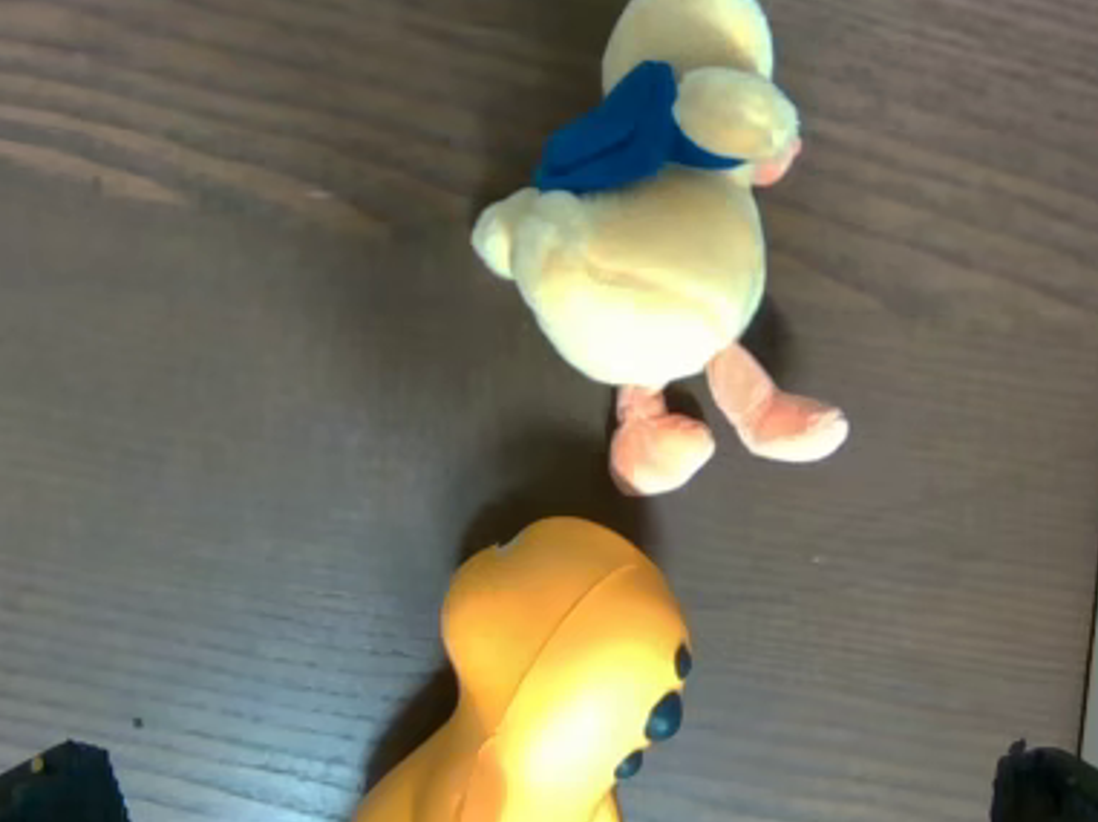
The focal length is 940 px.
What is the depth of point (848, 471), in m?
0.304
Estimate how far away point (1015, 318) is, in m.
0.313
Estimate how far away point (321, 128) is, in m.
0.287
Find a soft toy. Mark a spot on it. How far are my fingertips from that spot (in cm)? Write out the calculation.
Where the fingertips would meet: at (539, 798), depth ≈ 9.5 cm
Soft toy: at (629, 246), depth ≈ 23.5 cm
Ahead = object depth - fingertip depth = 23.5 - 9.5 = 14.0 cm
Right of the fingertips ≈ 2.1 cm
Down from the fingertips ≈ -8.9 cm
Distance = sqrt(ahead^2 + right^2 + down^2) = sqrt(14.0^2 + 2.1^2 + (-8.9)^2) = 16.7 cm
